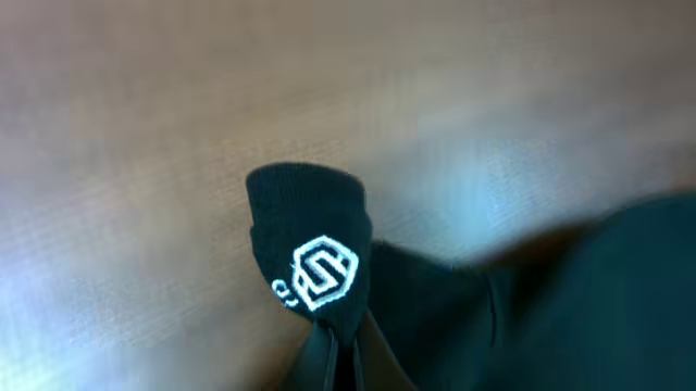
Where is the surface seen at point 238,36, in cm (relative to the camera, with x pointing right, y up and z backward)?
(-6.7, 9.8, -21.4)

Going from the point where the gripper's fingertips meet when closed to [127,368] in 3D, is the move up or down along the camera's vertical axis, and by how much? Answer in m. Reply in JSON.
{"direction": "down", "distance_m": 0.044}

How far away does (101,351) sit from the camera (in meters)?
0.16

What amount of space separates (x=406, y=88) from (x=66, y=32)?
0.20 metres

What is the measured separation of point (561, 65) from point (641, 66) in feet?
0.32

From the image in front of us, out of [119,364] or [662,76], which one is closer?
[119,364]

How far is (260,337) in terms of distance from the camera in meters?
0.18

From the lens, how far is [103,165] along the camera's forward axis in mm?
176

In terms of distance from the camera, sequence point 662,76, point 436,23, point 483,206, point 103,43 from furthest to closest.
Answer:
point 662,76
point 436,23
point 483,206
point 103,43

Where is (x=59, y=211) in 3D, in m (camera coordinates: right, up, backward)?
(-0.137, -0.007, -0.165)

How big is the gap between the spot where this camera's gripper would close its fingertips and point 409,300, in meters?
0.12

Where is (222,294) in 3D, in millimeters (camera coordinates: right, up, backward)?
(-64, -49, -177)

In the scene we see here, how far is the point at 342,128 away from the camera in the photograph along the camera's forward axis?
21.9 cm

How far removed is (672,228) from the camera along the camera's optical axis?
277mm

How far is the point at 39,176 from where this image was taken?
0.547 feet

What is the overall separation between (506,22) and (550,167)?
125 mm

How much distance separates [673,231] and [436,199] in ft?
0.69

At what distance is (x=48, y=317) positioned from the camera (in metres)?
0.15

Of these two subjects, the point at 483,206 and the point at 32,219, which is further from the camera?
the point at 483,206

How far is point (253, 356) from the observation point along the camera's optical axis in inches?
6.84

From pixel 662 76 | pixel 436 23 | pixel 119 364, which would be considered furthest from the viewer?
pixel 662 76

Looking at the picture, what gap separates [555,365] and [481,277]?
74 mm

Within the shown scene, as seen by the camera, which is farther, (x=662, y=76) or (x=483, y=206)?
(x=662, y=76)

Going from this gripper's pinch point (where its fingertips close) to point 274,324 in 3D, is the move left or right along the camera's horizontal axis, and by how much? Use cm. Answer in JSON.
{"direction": "left", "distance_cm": 3.7}

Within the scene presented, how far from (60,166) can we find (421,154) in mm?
198

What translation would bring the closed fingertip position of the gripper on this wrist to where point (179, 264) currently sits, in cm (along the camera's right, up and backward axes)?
(-8.3, 0.0, -7.9)

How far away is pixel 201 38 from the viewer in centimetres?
20.7
